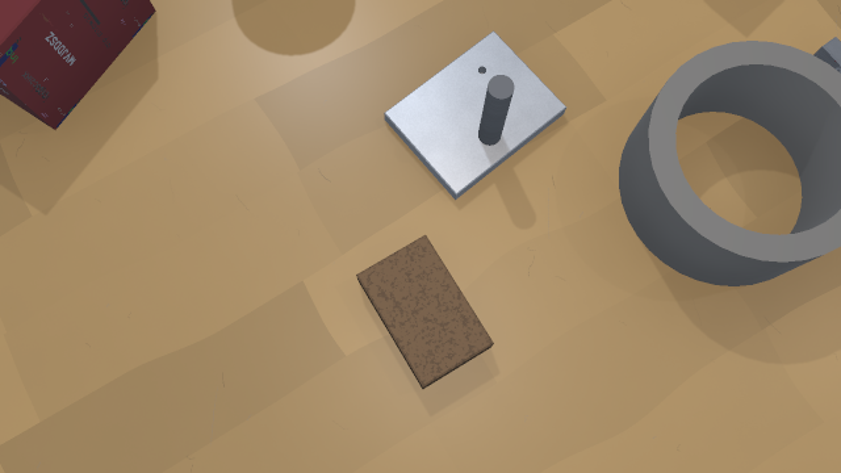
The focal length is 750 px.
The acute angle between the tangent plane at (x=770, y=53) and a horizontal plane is 0°.
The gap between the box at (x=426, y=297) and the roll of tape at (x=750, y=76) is 8.7 cm.
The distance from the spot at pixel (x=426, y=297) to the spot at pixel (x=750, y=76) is 17.4 cm.
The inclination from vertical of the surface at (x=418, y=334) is 90°.
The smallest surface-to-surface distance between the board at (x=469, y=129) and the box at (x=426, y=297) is 2.5 cm.
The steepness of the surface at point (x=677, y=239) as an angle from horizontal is 90°.
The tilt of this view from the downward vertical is 15°.
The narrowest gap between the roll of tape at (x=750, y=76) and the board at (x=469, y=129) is 3.3 cm.
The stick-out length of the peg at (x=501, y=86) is 5.0 cm.
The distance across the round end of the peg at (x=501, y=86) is 1.1 cm.
